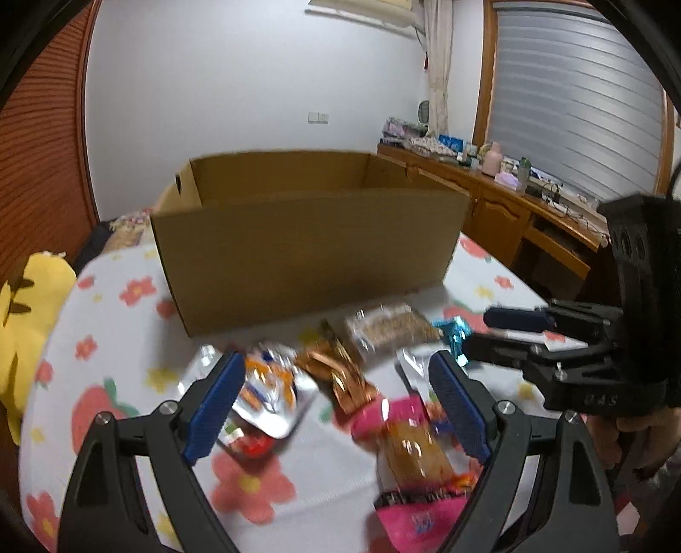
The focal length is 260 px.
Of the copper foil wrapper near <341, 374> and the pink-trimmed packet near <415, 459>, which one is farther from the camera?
the copper foil wrapper
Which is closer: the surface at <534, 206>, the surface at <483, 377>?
the surface at <483, 377>
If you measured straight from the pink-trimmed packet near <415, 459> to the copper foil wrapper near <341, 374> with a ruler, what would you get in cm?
8.4 centimetres
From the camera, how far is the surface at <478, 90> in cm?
138.8 centimetres
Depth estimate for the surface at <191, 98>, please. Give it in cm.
131.6 centimetres
